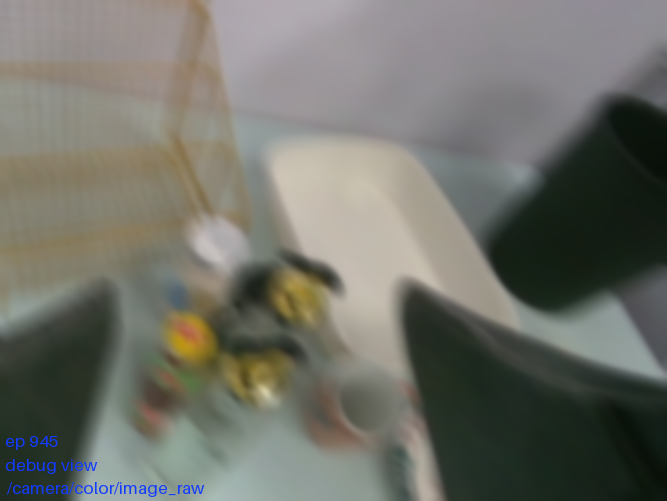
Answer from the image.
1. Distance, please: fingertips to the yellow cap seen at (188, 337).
8.6 inches in a straight line.
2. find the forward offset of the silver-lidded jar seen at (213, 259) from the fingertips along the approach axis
7.4 inches ahead.
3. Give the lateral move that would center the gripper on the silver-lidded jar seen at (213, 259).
I'd say 1.7 inches left.
